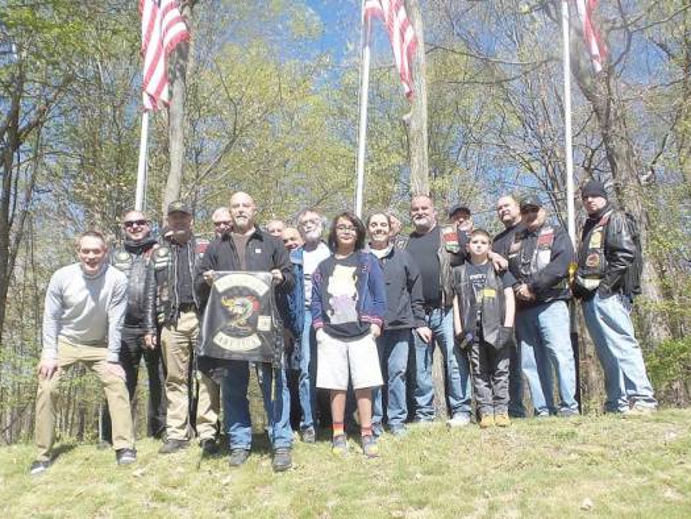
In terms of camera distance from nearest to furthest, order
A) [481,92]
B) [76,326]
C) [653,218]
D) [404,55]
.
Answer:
[76,326], [404,55], [653,218], [481,92]

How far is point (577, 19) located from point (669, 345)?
622cm

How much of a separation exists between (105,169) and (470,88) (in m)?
11.4

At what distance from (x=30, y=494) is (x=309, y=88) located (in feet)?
50.6

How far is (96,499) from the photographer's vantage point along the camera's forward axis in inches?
207

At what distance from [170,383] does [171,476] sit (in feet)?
3.02

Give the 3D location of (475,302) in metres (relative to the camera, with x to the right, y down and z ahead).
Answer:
(1.27, 0.42, 6.00)

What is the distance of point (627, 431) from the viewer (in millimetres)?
5283

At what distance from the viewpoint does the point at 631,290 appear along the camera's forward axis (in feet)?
19.1

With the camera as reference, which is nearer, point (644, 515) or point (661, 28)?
point (644, 515)

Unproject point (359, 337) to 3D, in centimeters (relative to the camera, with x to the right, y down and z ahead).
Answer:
(13, 69, 548)

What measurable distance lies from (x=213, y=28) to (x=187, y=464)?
15266mm

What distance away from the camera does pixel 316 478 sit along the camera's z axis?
5063 millimetres

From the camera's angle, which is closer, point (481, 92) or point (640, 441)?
point (640, 441)

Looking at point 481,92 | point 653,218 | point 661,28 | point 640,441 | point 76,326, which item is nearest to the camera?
point 640,441

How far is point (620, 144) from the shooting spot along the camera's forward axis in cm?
1225

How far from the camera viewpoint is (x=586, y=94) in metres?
11.8

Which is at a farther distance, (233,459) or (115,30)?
(115,30)

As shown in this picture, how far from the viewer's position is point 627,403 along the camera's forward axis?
5955mm

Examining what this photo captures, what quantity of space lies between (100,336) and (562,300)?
4.58 m

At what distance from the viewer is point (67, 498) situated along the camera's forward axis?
5402 millimetres

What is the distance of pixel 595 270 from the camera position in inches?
234

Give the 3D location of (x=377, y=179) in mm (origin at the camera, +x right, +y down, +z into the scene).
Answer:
(1097, -2733, 21286)
